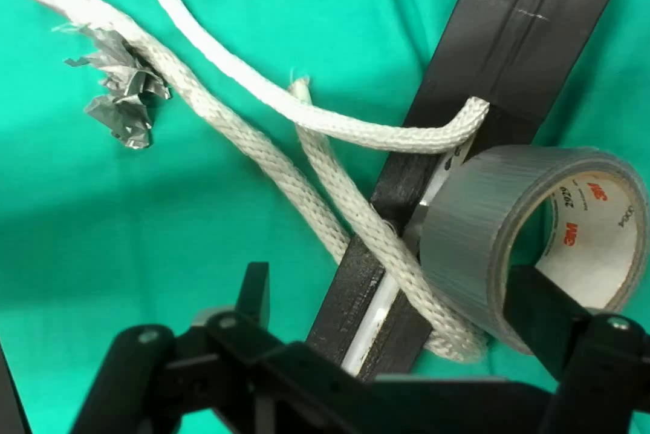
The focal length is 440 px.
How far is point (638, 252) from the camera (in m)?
0.221
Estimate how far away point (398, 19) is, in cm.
27.5
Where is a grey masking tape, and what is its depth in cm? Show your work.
Position in the image: (517, 175)
Opposite edges: (450, 177), (629, 295)
Apparent span = sqrt((629 - 450)^2 + (295 - 177)^2) = 214 px
Real span: about 10.6 cm
Distance = focal length * real span / apparent span = 440 * 10.6 / 214 = 21.8 cm
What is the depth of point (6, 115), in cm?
39.3
